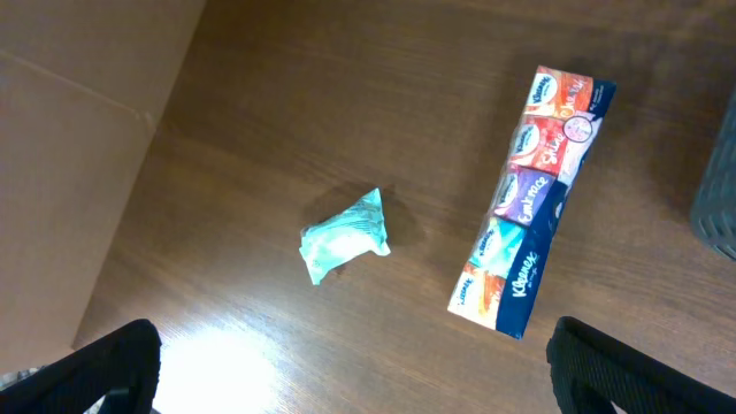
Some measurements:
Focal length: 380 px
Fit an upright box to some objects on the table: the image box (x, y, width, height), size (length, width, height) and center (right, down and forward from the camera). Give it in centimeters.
light blue plastic wrapper: [299, 189, 91, 96], [11.1, 7.6, 4.5], [-2.6, 3.6, 45.0] cm

